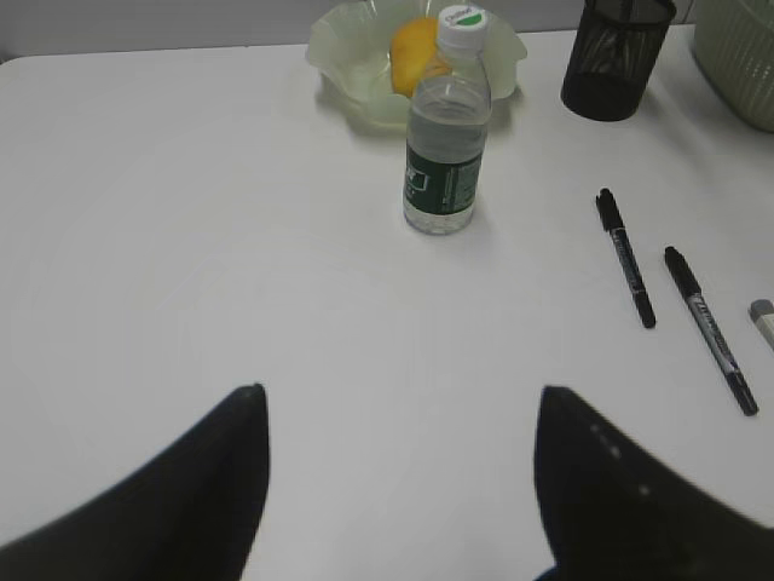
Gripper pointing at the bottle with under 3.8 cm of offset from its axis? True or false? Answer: false
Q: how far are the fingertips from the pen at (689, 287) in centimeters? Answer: My estimate: 40.1 cm.
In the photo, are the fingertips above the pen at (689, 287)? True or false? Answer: False.
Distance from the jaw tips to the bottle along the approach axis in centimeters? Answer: Around 31.6 cm to go.
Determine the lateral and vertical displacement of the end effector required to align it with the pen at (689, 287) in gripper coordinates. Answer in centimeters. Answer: You'd move 22.3 cm to the right and 9.9 cm down.
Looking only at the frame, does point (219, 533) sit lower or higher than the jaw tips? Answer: Point (219, 533) is lower in the frame.
